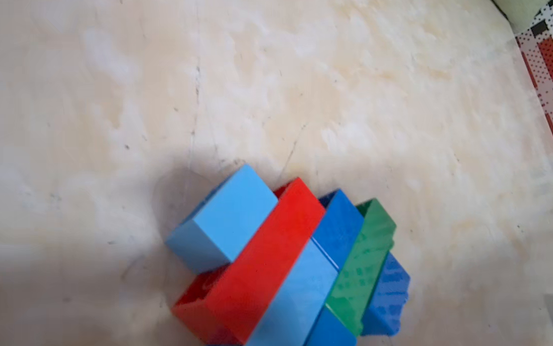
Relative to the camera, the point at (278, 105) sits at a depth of 19.5cm.
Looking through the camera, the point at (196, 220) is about 11.1cm away.
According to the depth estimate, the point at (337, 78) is 23.7cm from the camera.
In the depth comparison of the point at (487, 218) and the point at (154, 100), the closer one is the point at (154, 100).
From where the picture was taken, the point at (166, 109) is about 15.2cm away.
